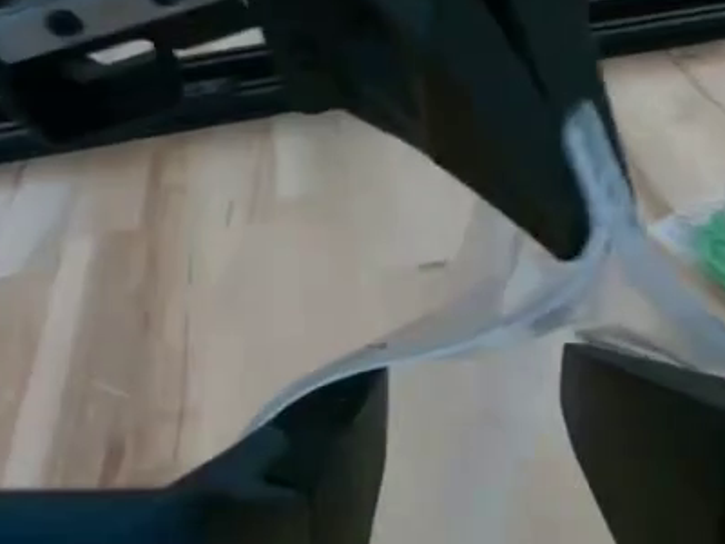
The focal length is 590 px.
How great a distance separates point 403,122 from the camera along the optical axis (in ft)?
0.372

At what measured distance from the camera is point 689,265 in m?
0.297

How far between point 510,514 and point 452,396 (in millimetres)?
58

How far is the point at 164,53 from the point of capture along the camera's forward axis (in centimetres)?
14.1

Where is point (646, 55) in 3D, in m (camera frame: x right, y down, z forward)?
(0.221, -0.169, 0.435)

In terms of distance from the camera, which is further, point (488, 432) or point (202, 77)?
point (202, 77)

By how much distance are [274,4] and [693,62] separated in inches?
16.76

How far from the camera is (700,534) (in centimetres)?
6.1

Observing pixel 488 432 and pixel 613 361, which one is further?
pixel 488 432

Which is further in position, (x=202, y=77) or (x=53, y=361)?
(x=202, y=77)

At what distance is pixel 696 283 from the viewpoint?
0.950 feet

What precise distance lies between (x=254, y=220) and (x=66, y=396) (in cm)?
13.8

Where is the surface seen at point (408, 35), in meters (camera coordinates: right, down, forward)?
(0.007, -0.035, 0.086)

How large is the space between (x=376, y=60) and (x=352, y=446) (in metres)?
0.077

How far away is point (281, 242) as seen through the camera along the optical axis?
352mm

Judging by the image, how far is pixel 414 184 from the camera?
37.0cm

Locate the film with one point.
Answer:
(381,363)

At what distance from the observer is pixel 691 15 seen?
43.7 cm
